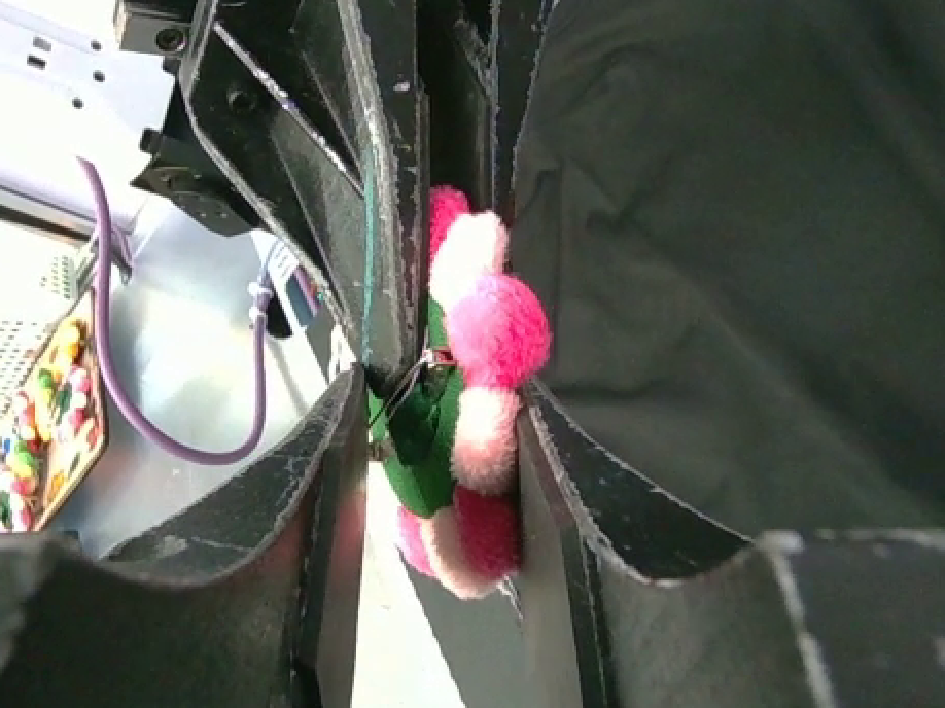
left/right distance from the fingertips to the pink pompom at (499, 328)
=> Right: 9 mm.
